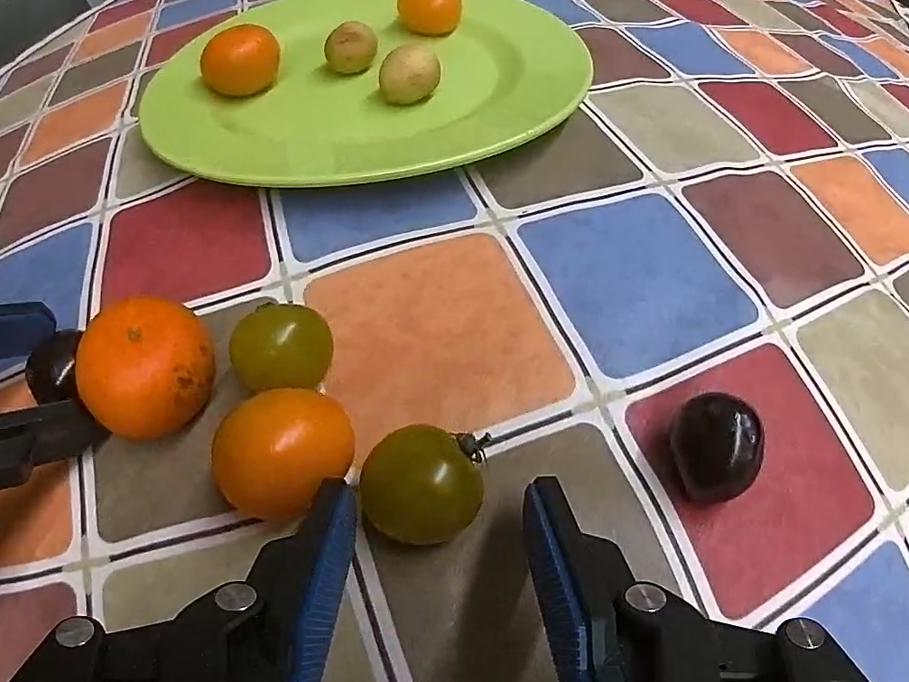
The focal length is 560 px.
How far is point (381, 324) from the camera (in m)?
0.167
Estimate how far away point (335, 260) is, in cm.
18.3
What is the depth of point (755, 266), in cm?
18.1
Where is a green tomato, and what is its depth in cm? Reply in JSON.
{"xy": [282, 345], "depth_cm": 13.6}
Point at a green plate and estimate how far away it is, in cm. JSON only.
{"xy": [513, 64], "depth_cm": 24.8}
